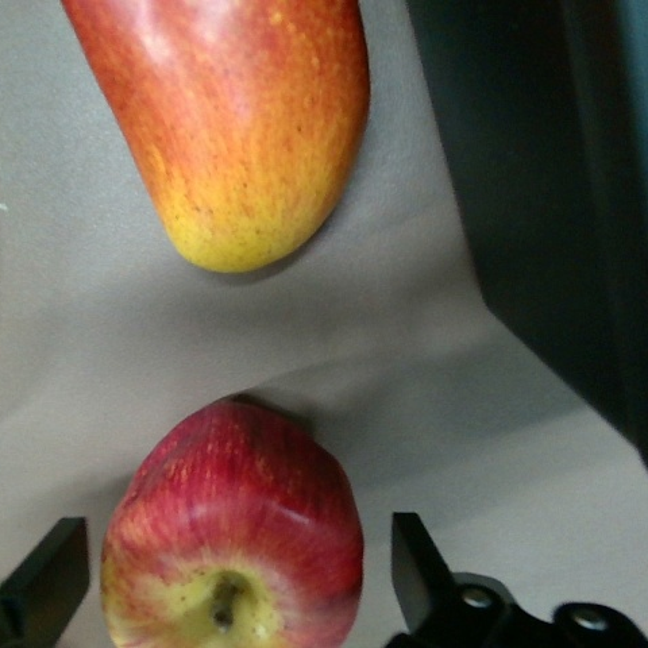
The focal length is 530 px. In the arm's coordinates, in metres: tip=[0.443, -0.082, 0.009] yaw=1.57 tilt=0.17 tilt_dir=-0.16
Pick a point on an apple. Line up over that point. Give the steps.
Apple: pixel (234, 543)
Spot straight below the gripper: (242, 527)
Error right in the picture ≈ 0.002 m
Error up in the picture ≈ 0.026 m (measured parallel to the ground, though from here the point appears below the landing spot)
Picture right, in the arm's axes = (cos(yaw), sin(yaw)) = (cos(1.57), sin(1.57)) = (0.001, 1.000)
Picture up, in the arm's axes = (-sin(yaw), cos(yaw)) = (-1.000, 0.001)
Move = error right * picture right + error up * picture up = 0.002 * (0.001, 1.000) + 0.026 * (-1.000, 0.001) = (-0.026, 0.002) m
Goal = tip + move = (0.443, -0.082) + (-0.026, 0.002) = (0.417, -0.080) m
Distance to move = sqrt((-0.026)^2 + 0.002^2) = 0.026 m
Lined up before moving (within 0.02 m)? 0.026 >= 0.02, so no
